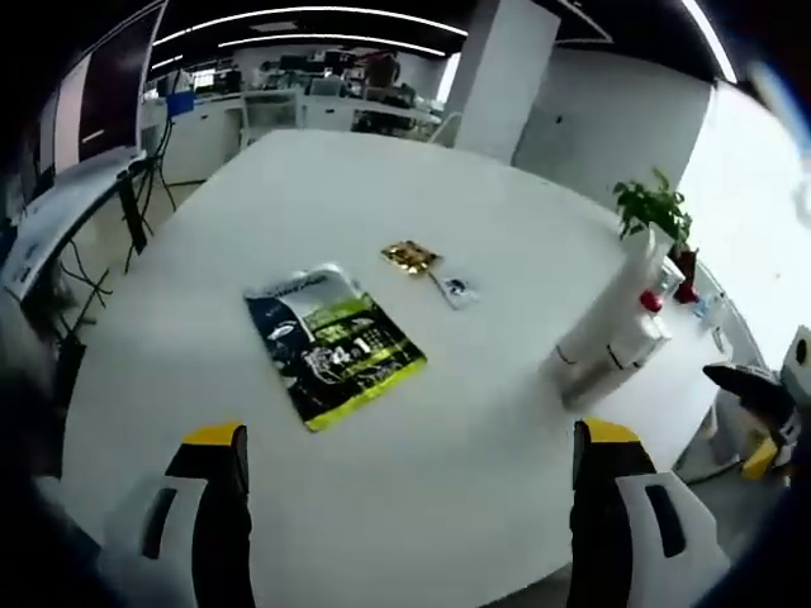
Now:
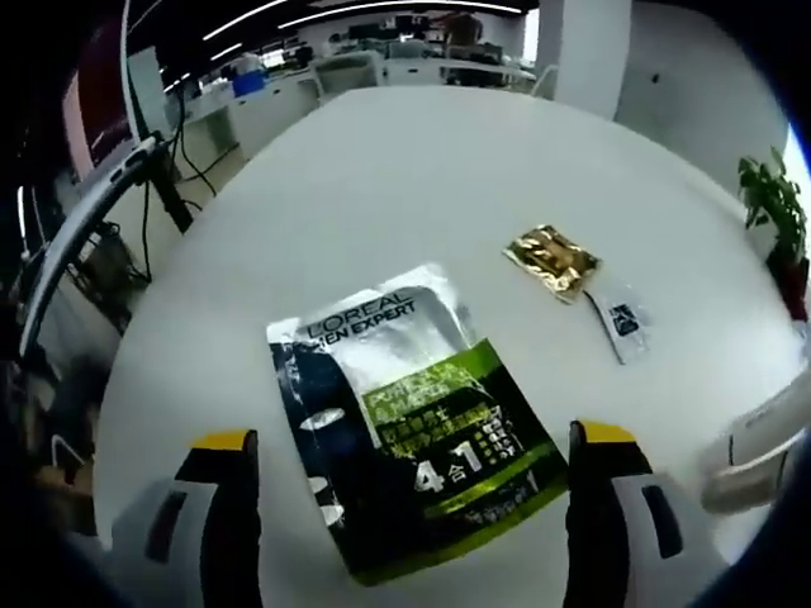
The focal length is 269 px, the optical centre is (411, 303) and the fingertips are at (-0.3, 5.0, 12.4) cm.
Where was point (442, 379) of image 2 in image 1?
[344, 310]
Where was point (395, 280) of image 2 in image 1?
[314, 266]
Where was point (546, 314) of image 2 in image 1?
[402, 284]
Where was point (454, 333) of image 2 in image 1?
[349, 291]
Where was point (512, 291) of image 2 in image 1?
[382, 274]
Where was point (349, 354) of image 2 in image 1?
[292, 300]
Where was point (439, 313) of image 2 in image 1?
[341, 282]
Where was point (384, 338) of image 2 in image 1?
[311, 293]
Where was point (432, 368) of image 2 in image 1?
[338, 305]
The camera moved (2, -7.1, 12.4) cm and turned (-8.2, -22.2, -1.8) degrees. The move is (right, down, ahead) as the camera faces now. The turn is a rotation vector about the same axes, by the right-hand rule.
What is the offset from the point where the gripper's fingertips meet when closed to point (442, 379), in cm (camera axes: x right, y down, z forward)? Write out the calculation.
In image 1: (344, 310)
Lens distortion: small
With the camera's turn undone = (344, 310) rotated by (8.2, 22.2, 1.8) degrees = (450, 271)
Shift in y = 271 − 379 = -108 px
Pixels from centre = 271 − 303 = -32 px
Depth = (focal length × move down − pixels from centre × move ahead) ÷ shift = (269 × (-7.1) − (-32) × 12.4) ÷ (-108) = (-1909.9 − (-396.8)) ÷ (-108) = -1513.1 ÷ (-108) = 14.0 cm
Right of the camera ≈ 1.7 cm
Down from the camera ≈ 4.1 cm
Offset = (right, down, depth) − fingertips = (1.7, 4.1, 14.0) − (-0.3, 5.0, 12.4) = (2.0, -0.9, 1.6) cm
Would the fingertips close on that exact spot? no
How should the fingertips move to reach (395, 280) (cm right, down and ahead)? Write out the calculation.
In image 1: (314, 266)
Lens distortion: small
With the camera's turn undone = (314, 266) rotated by (8.2, 22.2, 1.8) degrees = (423, 227)
Shift in y = 227 − 280 = -53 px
Pixels from centre = 227 − 303 = -76 px
Depth = (focal length × move down − pixels from centre × move ahead) ÷ shift = (269 × (-7.1) − (-76) × 12.4) ÷ (-53) = (-1909.9 − (-942.4)) ÷ (-53) = -967.5 ÷ (-53) = 18.3 cm
Right of the camera = (x − centre x) × depth ÷ focal length = (395 − 411) × 18.3 ÷ 269 = -1.1 cm
Down from the camera = (y − centre y) × depth ÷ focal length = (280 − 303) × 18.3 ÷ 269 = -1.6 cm
Offset = (right, down, depth) − fingertips = (-1.1, -1.6, 18.3) − (-0.3, 5.0, 12.4) = (-0.8, -6.6, 5.9) cm
Would the fingertips close on that exact spot? no
